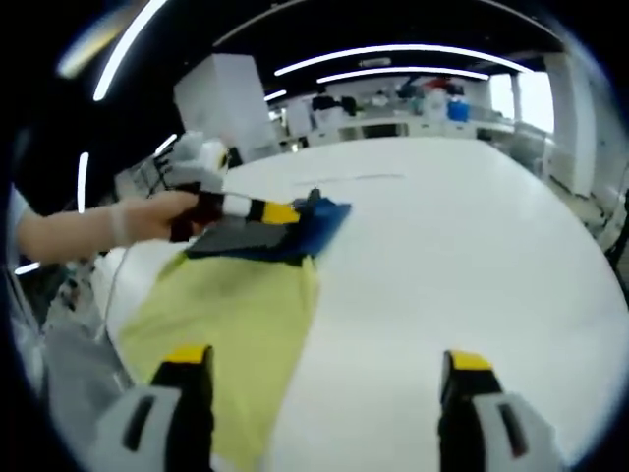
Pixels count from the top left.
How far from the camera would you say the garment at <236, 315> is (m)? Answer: 0.219 meters
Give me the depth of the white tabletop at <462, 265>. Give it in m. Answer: 0.197 meters
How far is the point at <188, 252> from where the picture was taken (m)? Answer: 0.373 meters
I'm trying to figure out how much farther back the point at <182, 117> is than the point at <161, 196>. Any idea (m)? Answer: 2.009 meters
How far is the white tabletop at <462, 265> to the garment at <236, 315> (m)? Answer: 0.268 meters
